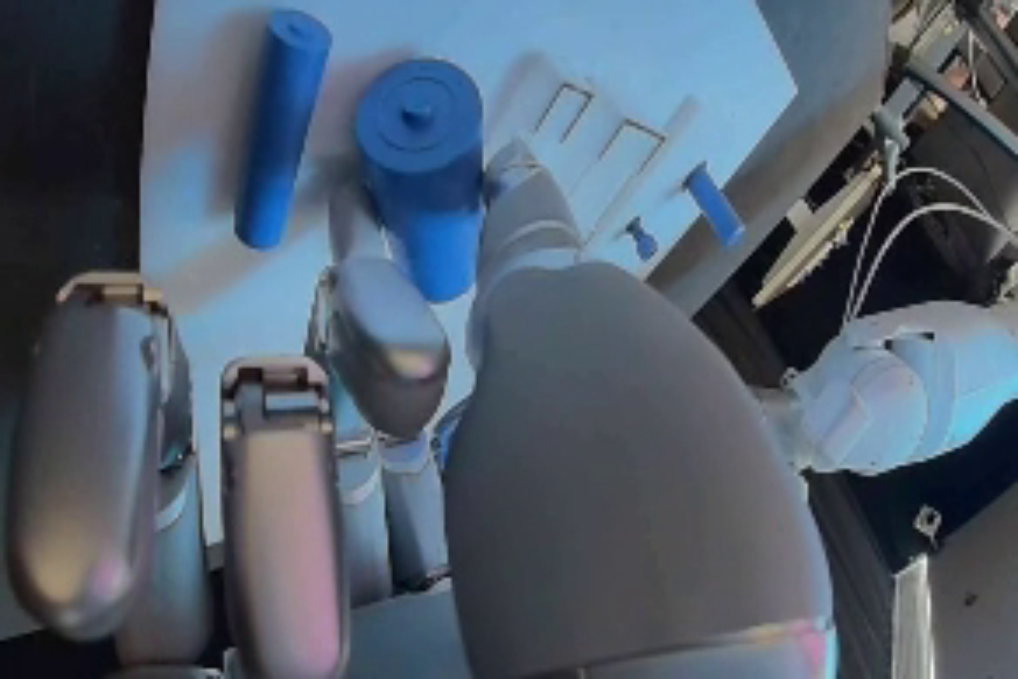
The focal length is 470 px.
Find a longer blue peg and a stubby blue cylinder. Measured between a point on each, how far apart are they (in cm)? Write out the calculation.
Longer blue peg: at (281, 120), depth ≈ 9.8 cm
Stubby blue cylinder: at (421, 138), depth ≈ 11.6 cm
Offset in the image plane ≈ 3.0 cm
Depth offset = 11.6 - 9.8 = 1.8 cm
Total distance = √(offset in the image plane² + depth offset²) = √(3.0² + 1.8²) = 3.5 cm
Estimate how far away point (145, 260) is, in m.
0.114
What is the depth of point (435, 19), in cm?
11.4
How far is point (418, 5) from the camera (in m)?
0.109
